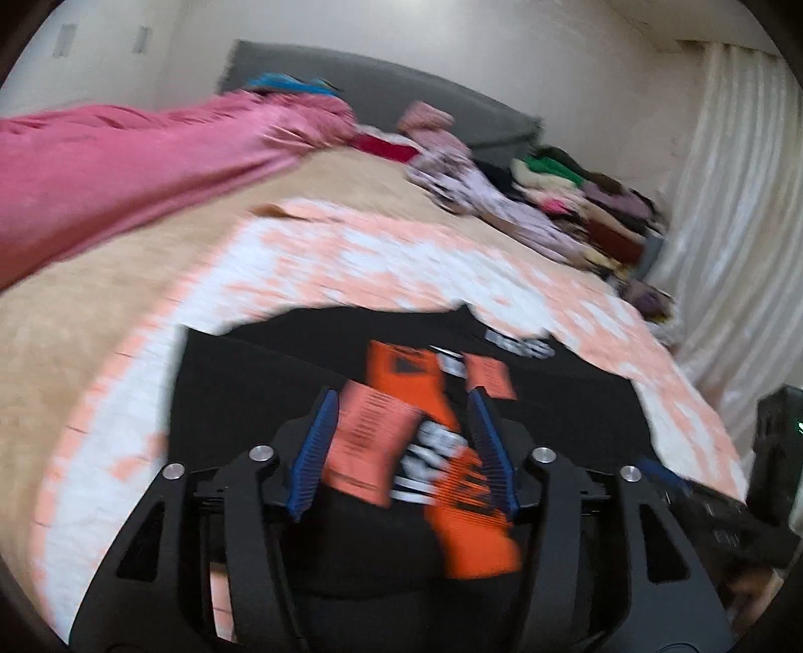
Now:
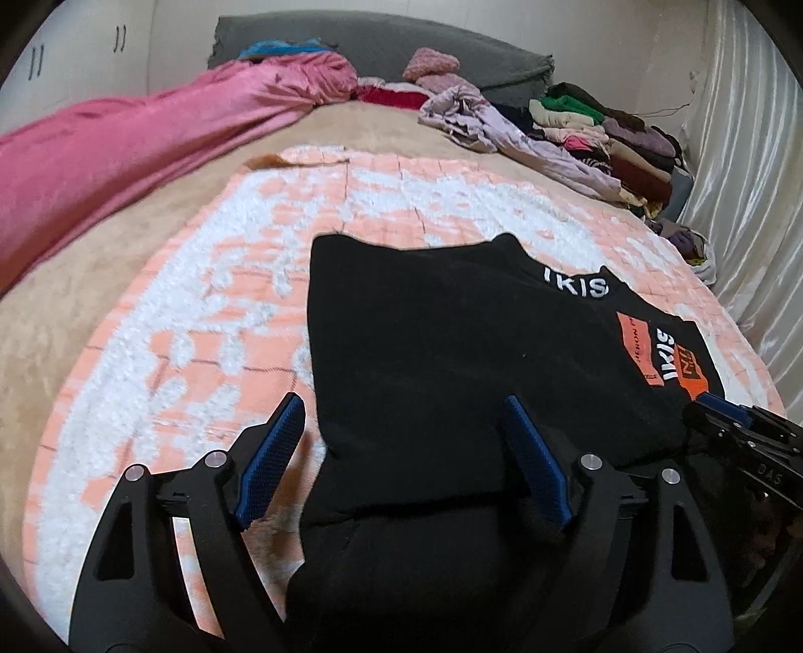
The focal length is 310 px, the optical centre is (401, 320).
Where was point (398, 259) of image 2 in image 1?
[374, 321]
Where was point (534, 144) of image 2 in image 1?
[511, 207]
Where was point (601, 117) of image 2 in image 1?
[581, 181]
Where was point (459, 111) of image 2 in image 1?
[446, 172]
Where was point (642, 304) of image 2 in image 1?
[581, 363]
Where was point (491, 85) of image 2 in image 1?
[479, 143]
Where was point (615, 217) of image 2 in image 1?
[576, 282]
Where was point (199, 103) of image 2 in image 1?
[213, 139]
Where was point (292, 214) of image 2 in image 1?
[291, 267]
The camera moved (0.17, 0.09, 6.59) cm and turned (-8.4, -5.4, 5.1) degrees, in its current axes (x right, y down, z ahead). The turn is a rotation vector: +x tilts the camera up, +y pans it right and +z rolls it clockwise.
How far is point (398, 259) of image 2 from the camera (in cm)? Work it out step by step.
In image 1: (374, 321)
Lens distortion: small
With the camera's turn undone = (374, 321) rotated by (8.4, 5.4, -5.1) degrees = (401, 276)
Shift in y = 276 - 259 = 17 px
Pixels from centre = 276 - 320 = -44 px
Depth = (focal length * move down - pixels from centre * move ahead) / shift = (310 * 0.09 - (-44) * 6.59) / 17 = (27.9 - (-289.96)) / 17 = 317.86 / 17 = 18.7 cm
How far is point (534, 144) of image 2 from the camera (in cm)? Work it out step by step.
In image 1: (511, 207)
Lens distortion: too large to triangulate
Depth ≈ 80.0 cm
